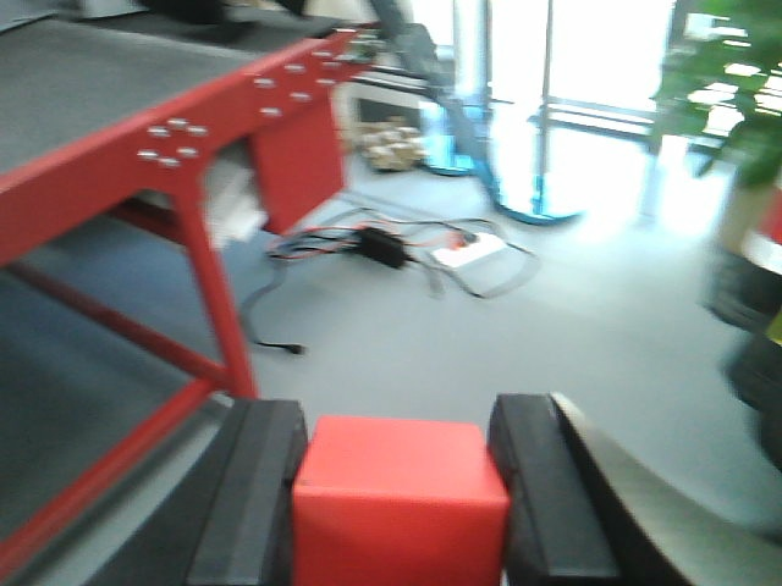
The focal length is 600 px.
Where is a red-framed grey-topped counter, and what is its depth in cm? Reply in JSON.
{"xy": [147, 134], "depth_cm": 89.6}
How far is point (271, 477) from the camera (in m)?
0.088
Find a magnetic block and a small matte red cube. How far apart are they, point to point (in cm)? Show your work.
Magnetic block: at (400, 495), depth ~ 9.0 cm
Small matte red cube: at (400, 519), depth ~ 9.0 cm
Difference in the image plane ~ 0.4 cm
Depth difference = 9.0 - 9.0 = 0.0 cm
Total distance = sqrt(difference in the image plane**2 + depth difference**2) = sqrt(0.4**2 + 0.0**2) = 0.4 cm
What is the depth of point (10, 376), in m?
1.537
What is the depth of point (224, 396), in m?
1.443
